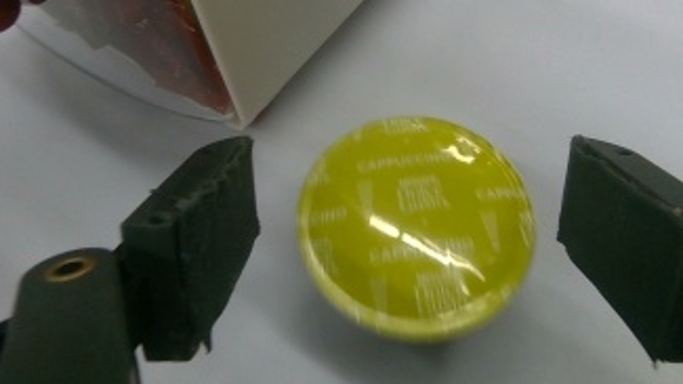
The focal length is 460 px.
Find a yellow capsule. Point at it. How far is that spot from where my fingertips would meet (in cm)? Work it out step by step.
Where the fingertips would meet: at (403, 158), depth ≈ 11.2 cm
Yellow capsule: at (417, 227), depth ≈ 10.1 cm
Ahead = object depth − fingertip depth = 10.1 − 11.2 = -1.1 cm
Right of the fingertips ≈ 0.2 cm
Down from the fingertips ≈ 1.5 cm
Straight-line distance = √(ahead² + right² + down²) = √((-1.1)² + 0.2² + 1.5²) = 1.9 cm
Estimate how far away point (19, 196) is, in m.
0.146
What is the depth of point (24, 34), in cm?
18.3
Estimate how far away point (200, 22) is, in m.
0.100
